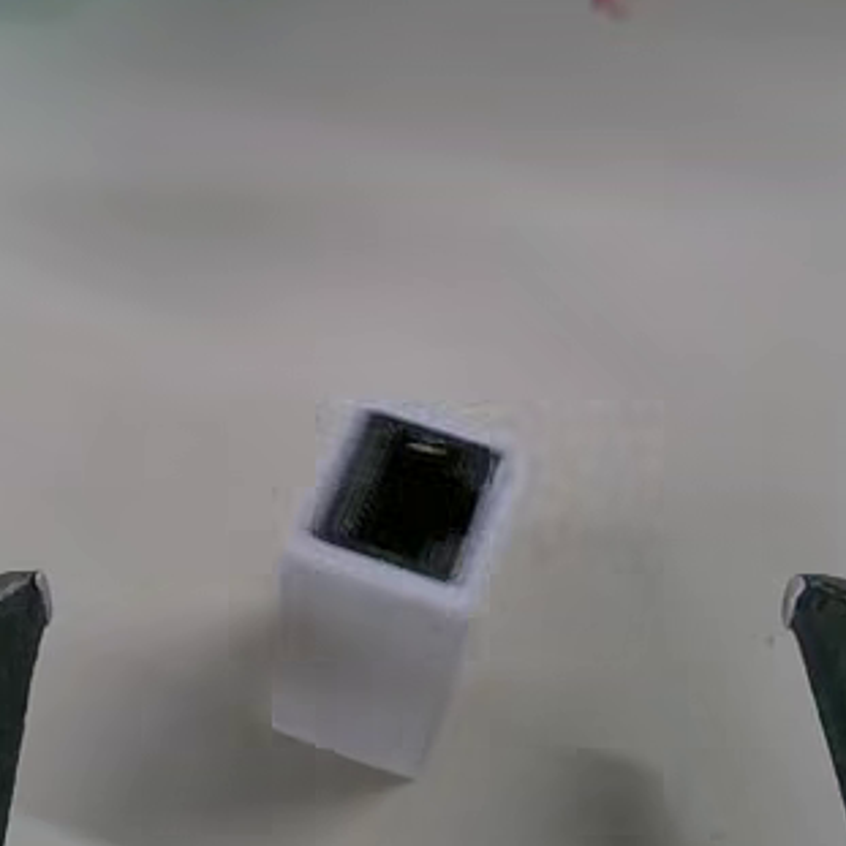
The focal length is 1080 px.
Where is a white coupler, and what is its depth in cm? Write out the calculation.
Position in the image: (390, 588)
Edges: (285, 559), (472, 616)
Span in the image = √((472 - 285)² + (616 - 559)²) = 195 px
Real span ≈ 1.6 cm
Depth = focal length · real span / span in the image = 1080 · 1.6 / 195 = 8.9 cm
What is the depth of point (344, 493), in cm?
9.3
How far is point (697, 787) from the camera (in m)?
0.111
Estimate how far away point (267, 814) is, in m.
0.109
